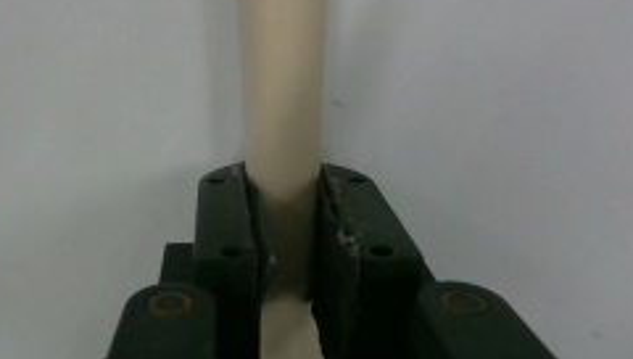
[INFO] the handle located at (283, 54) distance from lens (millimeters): 86
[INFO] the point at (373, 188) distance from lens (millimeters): 94
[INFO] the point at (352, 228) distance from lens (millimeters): 82
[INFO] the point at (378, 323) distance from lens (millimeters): 78
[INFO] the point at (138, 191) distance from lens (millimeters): 110
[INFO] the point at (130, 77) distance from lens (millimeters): 104
